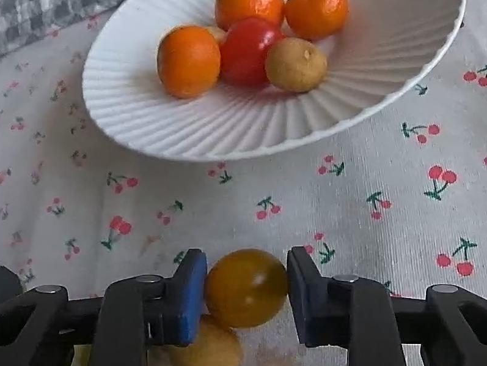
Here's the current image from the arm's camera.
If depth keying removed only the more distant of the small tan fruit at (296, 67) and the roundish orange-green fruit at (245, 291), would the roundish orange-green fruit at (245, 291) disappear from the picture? no
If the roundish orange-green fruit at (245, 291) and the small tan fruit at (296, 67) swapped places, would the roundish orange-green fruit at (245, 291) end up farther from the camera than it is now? yes
